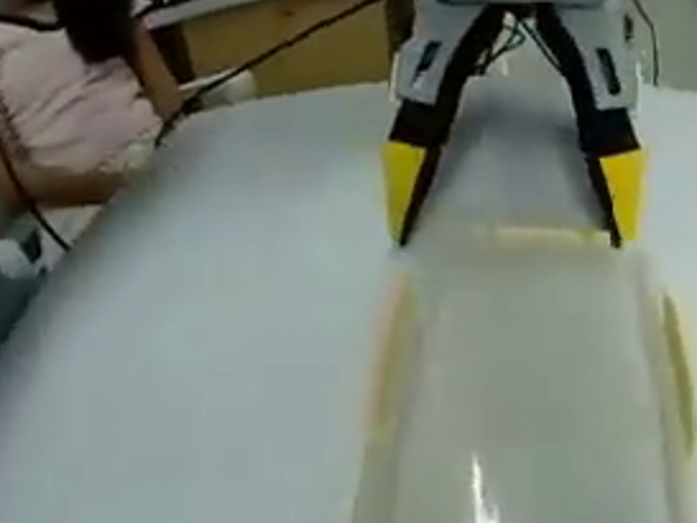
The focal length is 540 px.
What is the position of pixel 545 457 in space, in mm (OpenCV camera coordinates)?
(63, 63, 156)

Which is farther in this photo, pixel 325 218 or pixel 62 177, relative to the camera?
pixel 62 177

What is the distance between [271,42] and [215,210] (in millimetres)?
1604

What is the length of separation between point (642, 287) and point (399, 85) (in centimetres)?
14.7

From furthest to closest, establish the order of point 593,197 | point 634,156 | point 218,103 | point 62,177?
1. point 218,103
2. point 62,177
3. point 593,197
4. point 634,156

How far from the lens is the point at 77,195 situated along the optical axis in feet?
2.601

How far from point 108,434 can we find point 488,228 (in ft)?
0.670

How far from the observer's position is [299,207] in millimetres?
317

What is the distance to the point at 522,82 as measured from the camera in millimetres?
442

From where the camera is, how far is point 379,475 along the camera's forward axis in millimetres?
166

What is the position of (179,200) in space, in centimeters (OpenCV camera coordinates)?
(-11.9, -4.7, 36.7)

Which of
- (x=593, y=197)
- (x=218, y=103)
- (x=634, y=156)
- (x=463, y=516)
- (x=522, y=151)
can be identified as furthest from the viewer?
(x=218, y=103)

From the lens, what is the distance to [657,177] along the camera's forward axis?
0.291 m

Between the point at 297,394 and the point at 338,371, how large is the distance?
1.9 cm

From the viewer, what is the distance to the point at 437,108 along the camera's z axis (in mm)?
249

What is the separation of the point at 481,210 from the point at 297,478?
0.172 m

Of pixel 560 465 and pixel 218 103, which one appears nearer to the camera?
pixel 560 465

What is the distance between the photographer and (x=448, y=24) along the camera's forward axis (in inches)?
9.57

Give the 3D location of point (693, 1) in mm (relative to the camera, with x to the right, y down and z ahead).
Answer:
(3443, -3254, 4683)

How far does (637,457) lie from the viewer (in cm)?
14.8

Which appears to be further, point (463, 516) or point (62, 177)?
point (62, 177)

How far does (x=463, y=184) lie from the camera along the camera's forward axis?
12.03 inches

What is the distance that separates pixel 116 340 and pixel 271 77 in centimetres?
170.6
